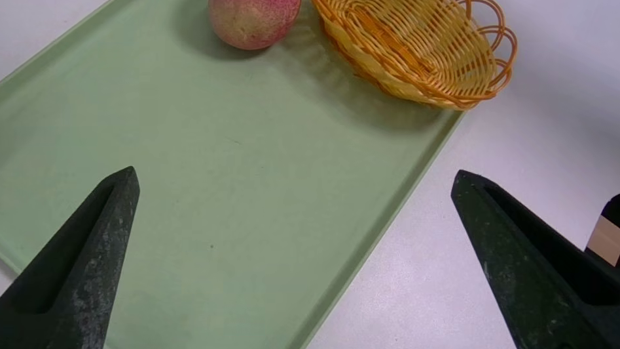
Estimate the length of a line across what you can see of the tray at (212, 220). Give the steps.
Real span ≈ 27.4 cm
Edge pixels: (38, 53), (348, 285)
Span in pixels = √((348 − 38)² + (285 − 53)²) = 387 px
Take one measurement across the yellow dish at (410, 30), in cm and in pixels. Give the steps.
Real span ≈ 14.1 cm
Edge pixels: (326, 34), (513, 34)
Span in pixels = 513 − 326 = 187 px
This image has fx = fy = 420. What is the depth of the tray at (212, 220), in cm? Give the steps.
Depth = focal length × real span ÷ span in pixels = 420 × 27.4 ÷ 387 = 29.7 cm
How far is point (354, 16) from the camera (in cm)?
34.7
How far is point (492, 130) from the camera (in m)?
0.356
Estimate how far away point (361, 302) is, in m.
0.290
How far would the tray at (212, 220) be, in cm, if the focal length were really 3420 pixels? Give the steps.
Depth = focal length × real span ÷ span in pixels = 3420 × 27.4 ÷ 387 = 242.1 cm
